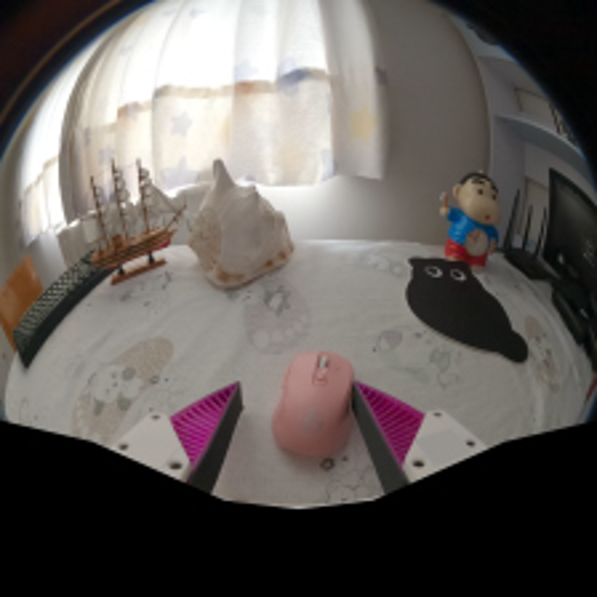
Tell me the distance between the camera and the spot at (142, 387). 195 millimeters.
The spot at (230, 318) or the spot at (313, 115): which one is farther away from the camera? The spot at (313, 115).
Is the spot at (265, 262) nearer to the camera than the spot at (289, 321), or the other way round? The spot at (289, 321).
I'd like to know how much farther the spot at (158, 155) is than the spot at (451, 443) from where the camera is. 398 millimeters.
